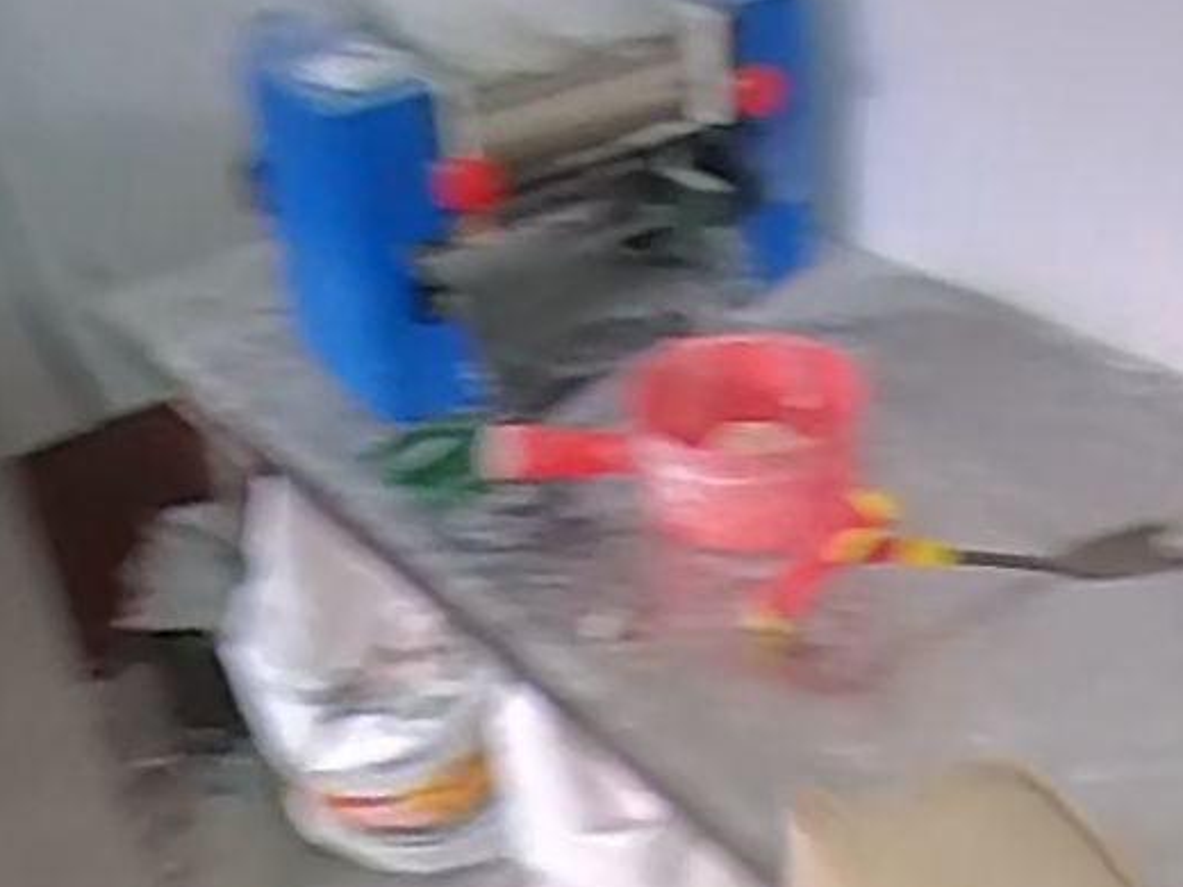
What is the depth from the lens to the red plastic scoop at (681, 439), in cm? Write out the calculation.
Edges: (479, 439), (860, 439)
Actual size across the line of sight ≈ 29.0 cm
Size in pixels = 860 - 479 = 381 px
Focal length ≈ 1540 px
Distance = focal length · actual size / size in pixels = 1540 · 29.0 / 381 = 117.2 cm
